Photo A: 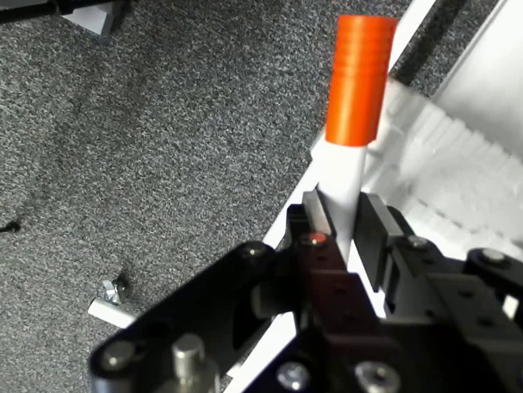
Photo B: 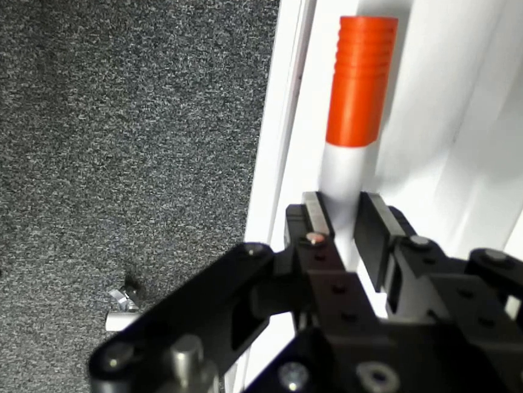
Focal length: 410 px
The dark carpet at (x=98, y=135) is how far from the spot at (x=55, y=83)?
It's about 4.8 in.
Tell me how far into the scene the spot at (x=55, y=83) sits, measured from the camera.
The camera is 30.4 in from the spot at (x=55, y=83).
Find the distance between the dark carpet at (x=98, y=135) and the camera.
Roughly 32.5 in.
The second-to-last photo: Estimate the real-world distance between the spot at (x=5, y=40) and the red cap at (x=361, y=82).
About 38.7 in, straight-line.
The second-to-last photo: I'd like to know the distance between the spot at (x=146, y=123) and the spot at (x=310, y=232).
About 33.9 in.
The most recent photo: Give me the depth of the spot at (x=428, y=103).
Maybe 7.0 in.
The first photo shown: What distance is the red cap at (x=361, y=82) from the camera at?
Roughly 6.0 in.
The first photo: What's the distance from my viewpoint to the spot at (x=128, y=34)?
Depth: 34.3 in.
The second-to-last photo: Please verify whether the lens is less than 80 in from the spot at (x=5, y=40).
yes
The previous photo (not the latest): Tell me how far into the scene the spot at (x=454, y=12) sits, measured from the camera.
The depth is 33.7 in.
